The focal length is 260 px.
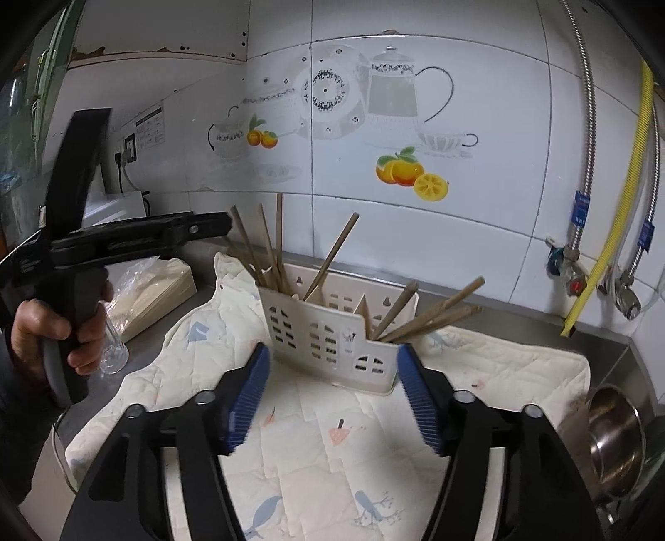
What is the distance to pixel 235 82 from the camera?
12.56 inches

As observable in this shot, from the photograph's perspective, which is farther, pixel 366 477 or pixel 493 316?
pixel 493 316

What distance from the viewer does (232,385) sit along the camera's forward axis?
0.270 ft

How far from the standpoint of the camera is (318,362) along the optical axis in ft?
1.106

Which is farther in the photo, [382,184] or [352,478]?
[382,184]

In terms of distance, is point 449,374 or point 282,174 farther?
point 282,174

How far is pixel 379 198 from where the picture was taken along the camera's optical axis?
34.2 cm

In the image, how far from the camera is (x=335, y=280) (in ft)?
1.093

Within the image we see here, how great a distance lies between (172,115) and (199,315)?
45.7cm

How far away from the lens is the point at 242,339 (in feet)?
1.373

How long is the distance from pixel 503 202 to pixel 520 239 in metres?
0.058

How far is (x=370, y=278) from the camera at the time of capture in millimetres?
386

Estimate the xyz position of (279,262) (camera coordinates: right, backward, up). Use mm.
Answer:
(-73, -352, 28)

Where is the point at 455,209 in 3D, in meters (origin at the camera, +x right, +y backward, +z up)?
(0.164, -0.302, 0.098)

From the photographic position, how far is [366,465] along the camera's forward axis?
0.245 metres

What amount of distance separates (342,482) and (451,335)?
0.259 metres

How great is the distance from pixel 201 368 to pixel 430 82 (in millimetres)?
528

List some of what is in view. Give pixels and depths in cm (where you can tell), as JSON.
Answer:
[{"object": "holder", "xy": [333, 337], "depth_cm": 29.7}, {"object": "steel bowl", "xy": [615, 441]}, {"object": "cloth", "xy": [511, 366], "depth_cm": 31.8}]
